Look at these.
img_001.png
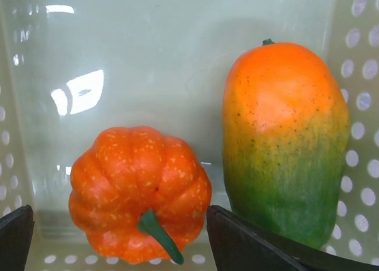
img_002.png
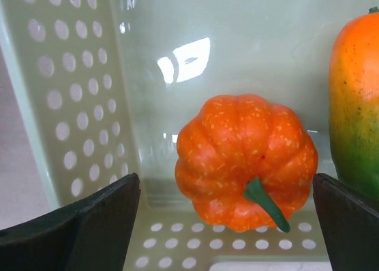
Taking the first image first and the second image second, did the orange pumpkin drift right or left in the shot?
Right.

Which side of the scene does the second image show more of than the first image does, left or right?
Left.

